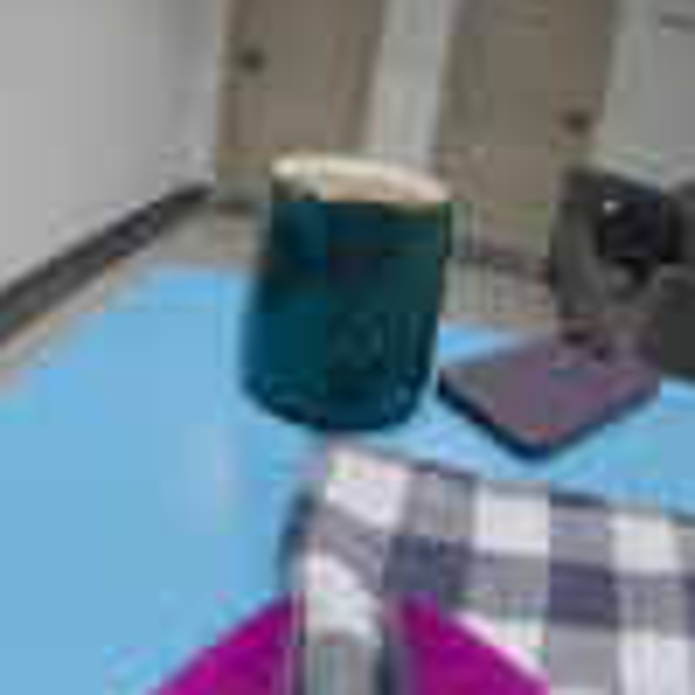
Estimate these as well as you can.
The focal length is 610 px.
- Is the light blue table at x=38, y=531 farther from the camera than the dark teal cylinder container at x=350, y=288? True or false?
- False
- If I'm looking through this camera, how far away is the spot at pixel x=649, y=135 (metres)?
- About 3.129 metres from the camera.
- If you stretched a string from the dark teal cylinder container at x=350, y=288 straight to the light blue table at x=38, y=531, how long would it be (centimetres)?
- About 16.7 centimetres apart.
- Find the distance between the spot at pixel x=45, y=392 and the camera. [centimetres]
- That's 28.9 centimetres.
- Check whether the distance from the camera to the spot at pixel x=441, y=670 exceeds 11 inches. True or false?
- False
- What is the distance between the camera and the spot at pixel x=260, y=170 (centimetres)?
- Somewhere near 382.3 centimetres.
